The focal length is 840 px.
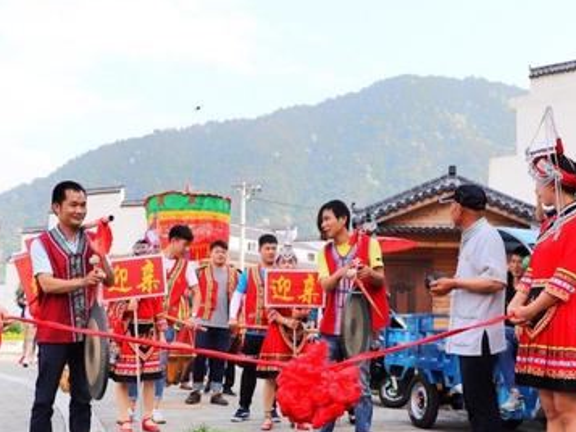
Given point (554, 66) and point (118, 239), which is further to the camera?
point (118, 239)

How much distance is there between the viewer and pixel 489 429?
17.6 ft

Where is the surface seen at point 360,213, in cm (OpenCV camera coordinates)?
(151, -4, 1762)

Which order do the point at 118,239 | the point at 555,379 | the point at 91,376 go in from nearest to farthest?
the point at 555,379 → the point at 91,376 → the point at 118,239

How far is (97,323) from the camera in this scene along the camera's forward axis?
611 cm

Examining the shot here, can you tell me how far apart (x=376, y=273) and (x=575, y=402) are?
6.90 ft

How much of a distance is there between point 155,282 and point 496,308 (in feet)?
11.9

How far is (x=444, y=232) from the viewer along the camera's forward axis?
1734 cm

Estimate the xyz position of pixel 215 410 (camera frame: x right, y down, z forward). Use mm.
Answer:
(-919, 2461, 10555)

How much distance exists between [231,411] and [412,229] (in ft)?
26.9

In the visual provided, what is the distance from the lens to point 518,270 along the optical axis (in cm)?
837

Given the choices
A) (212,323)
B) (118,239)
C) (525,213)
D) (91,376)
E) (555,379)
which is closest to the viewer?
(555,379)

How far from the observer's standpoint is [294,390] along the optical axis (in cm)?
447

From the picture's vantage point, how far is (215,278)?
1035 centimetres

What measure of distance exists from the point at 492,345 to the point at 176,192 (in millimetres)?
18769

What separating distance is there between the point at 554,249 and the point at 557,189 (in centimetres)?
37

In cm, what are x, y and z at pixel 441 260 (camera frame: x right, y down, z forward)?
(313, 91, 1721)

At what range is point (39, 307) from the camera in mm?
5891

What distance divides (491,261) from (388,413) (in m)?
5.02

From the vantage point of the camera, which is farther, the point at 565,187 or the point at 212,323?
the point at 212,323

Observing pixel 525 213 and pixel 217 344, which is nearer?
pixel 217 344

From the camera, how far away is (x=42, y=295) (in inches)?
231

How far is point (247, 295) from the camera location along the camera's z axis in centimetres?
1001
